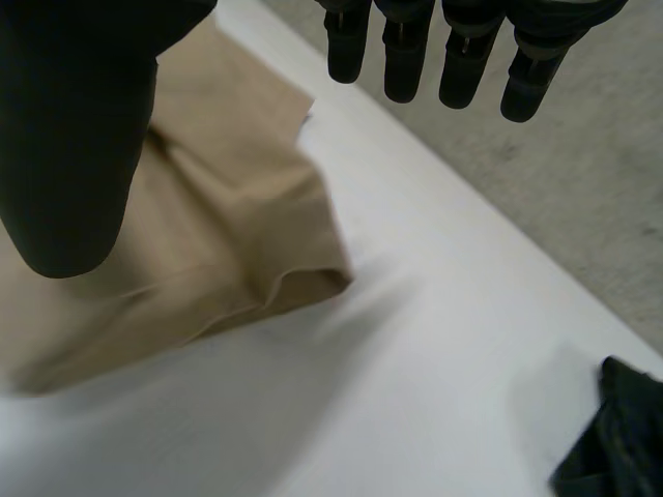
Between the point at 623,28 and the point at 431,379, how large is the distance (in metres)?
0.508

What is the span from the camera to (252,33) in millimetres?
586

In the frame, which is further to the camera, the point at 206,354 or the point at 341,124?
the point at 341,124

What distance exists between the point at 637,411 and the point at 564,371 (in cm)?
5.8

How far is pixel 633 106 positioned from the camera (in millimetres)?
497

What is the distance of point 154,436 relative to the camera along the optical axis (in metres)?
0.149

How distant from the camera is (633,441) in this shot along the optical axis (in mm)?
263

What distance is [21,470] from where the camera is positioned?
12.5cm

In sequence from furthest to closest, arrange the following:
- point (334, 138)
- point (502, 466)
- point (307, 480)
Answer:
point (334, 138)
point (502, 466)
point (307, 480)

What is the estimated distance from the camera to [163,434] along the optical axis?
5.94 inches

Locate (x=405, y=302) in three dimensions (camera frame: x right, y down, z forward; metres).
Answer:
(0.055, 0.041, 0.291)

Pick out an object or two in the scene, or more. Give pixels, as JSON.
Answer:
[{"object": "tan garment", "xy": [207, 237]}]

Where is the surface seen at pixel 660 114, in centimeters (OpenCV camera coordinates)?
(39.9, -15.7, 48.5)

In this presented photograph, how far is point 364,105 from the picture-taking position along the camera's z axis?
2.056 feet

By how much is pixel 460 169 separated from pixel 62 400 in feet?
1.952

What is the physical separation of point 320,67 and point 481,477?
60.5 cm

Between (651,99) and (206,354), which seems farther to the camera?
(651,99)

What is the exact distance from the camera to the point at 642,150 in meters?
0.502
